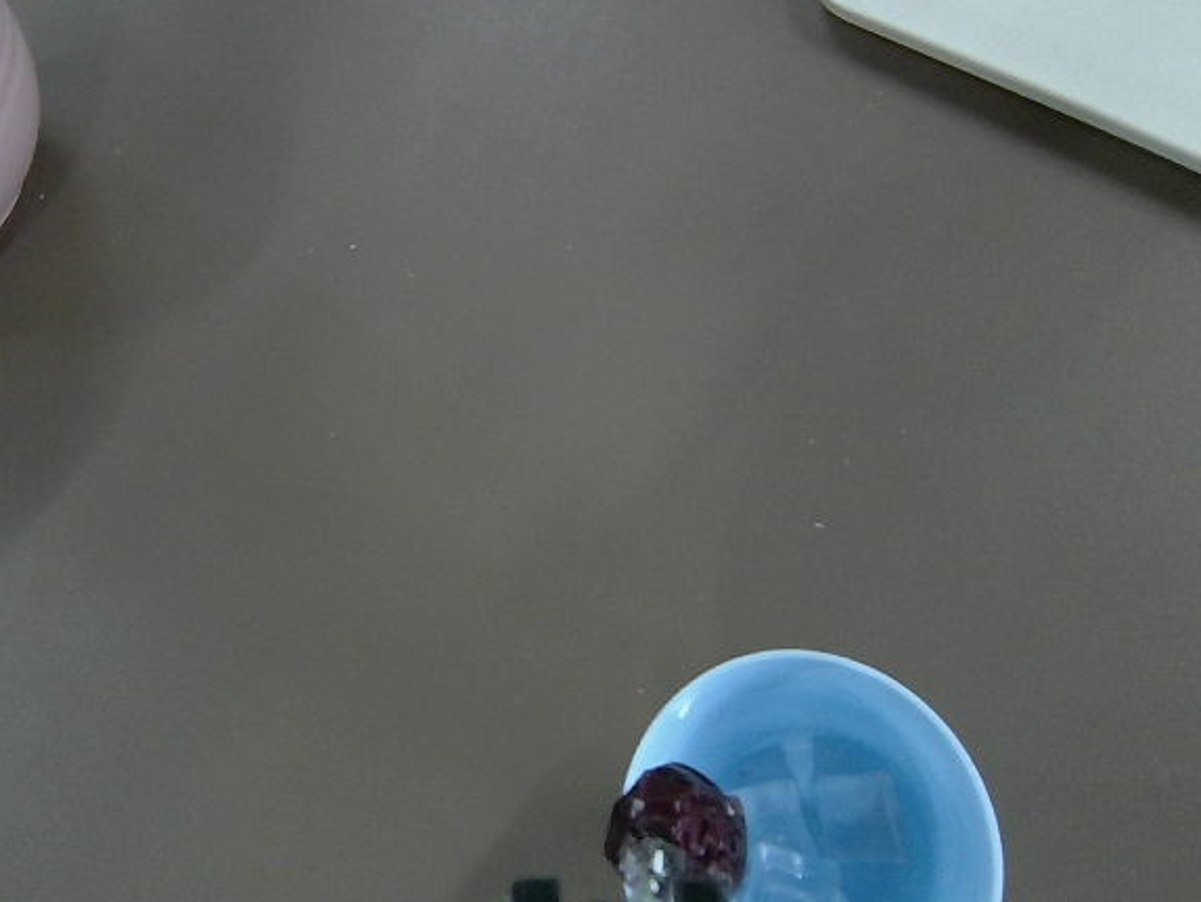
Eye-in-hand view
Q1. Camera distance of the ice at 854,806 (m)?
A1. Depth: 0.255 metres.

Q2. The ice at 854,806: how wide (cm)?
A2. Just about 2.2 centimetres.

